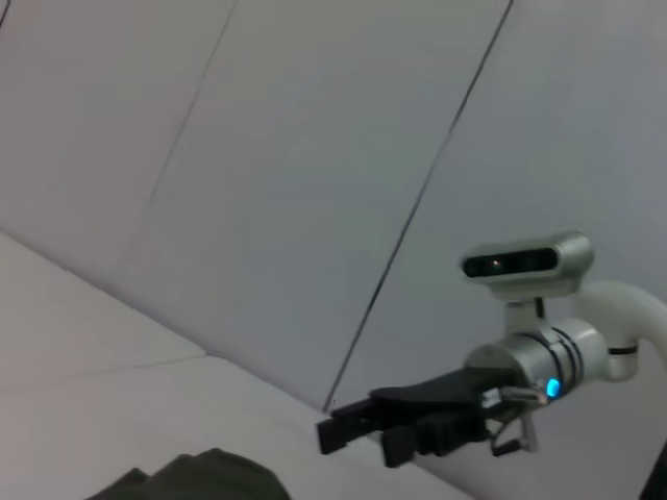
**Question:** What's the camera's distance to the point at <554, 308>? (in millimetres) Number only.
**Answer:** 775

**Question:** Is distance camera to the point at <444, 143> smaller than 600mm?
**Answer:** no

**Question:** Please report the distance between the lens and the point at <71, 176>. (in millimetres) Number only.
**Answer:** 1014

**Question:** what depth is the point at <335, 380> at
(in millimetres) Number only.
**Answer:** 872

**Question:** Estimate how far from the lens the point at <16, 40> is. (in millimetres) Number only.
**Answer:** 1055

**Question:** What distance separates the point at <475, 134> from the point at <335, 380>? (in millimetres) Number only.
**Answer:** 380

